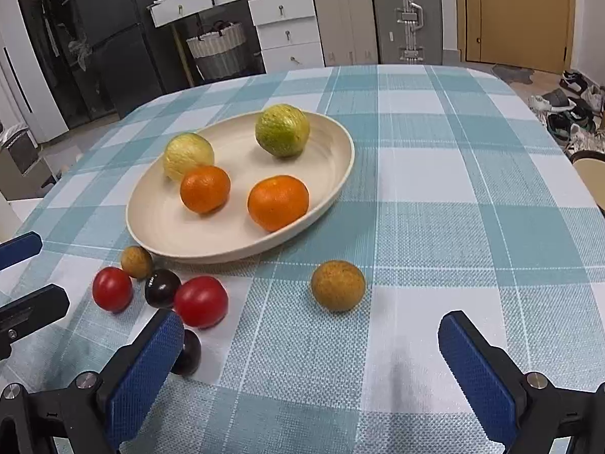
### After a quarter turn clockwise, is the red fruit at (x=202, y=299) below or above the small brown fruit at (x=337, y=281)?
above

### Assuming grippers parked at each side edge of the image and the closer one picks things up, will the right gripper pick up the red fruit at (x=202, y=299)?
no

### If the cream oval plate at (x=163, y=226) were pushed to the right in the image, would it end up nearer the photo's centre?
yes

